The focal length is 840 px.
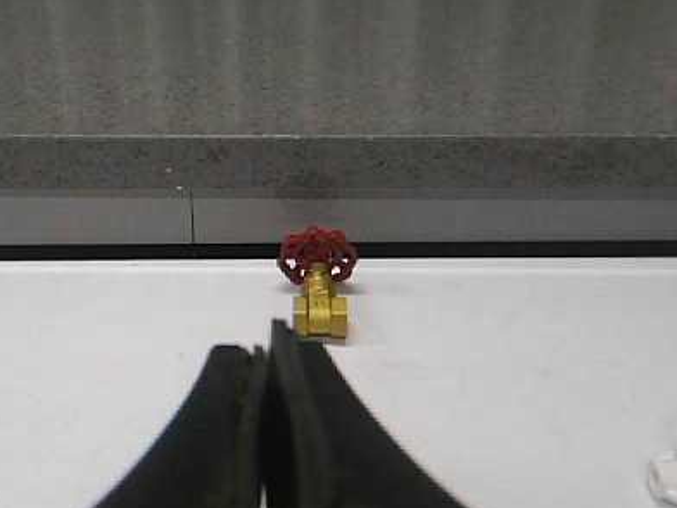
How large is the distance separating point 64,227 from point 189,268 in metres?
0.095

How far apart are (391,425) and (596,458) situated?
102 mm

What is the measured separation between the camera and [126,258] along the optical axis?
1.995 feet

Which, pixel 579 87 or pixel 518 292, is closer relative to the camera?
pixel 518 292

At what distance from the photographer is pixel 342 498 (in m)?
0.080

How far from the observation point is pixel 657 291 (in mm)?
588

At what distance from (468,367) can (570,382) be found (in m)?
0.056

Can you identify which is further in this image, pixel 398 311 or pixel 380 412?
pixel 398 311

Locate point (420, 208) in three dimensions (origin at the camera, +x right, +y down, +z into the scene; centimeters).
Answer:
(5.8, -3.3, 60.4)

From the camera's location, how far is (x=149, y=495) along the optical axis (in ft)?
0.263

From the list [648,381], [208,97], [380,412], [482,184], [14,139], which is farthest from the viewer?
[208,97]

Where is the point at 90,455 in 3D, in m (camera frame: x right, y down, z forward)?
(-0.126, 0.102, 0.430)

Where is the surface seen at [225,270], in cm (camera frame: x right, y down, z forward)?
(-8.0, 1.2, 59.3)

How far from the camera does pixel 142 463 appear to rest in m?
0.087

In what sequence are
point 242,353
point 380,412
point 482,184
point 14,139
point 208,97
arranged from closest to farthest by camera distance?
point 242,353 → point 380,412 → point 14,139 → point 482,184 → point 208,97

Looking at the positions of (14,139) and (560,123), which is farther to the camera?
(560,123)

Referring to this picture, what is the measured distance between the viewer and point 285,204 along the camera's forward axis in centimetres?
59.5

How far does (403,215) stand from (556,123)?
4.74 inches

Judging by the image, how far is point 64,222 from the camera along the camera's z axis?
590 millimetres

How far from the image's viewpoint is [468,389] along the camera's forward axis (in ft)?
1.609

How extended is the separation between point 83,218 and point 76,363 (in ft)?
0.438

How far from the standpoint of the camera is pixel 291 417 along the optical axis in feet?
0.334

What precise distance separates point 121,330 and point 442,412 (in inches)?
7.97
